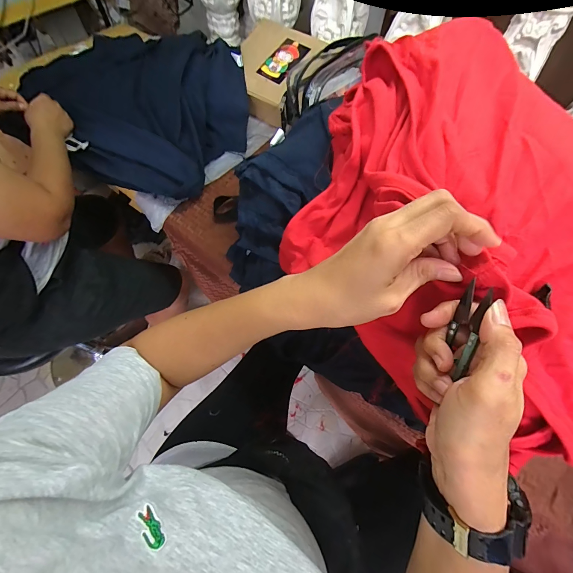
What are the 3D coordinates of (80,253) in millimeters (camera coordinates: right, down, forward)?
(-478, -76, 677)

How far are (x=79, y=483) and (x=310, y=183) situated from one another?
35.8cm

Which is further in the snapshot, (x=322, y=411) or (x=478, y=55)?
(x=322, y=411)

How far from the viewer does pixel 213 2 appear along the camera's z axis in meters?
0.85

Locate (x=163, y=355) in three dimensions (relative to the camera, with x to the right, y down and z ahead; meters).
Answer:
(-0.126, 0.071, 0.300)

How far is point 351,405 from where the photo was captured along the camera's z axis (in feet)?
2.27

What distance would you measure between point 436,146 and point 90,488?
37.9 cm

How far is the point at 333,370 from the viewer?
0.41m

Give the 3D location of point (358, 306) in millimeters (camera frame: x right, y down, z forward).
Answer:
(53, 15, 214)

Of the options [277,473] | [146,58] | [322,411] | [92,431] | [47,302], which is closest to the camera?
[92,431]

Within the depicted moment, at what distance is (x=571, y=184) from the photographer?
22.9 centimetres

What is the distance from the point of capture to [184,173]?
60.3 centimetres

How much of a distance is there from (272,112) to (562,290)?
72.9 centimetres

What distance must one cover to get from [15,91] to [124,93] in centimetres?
22.8

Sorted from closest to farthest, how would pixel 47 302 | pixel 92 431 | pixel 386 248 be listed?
pixel 386 248 → pixel 92 431 → pixel 47 302

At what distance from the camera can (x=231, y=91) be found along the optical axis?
0.69 metres

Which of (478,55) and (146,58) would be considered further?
(146,58)

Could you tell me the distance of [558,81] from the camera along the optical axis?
0.91 meters

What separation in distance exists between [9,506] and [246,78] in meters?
0.85

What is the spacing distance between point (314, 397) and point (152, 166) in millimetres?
913

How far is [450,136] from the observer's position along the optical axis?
26.1cm

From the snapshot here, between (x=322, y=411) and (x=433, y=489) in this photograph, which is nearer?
(x=433, y=489)

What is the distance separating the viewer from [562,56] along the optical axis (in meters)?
0.88
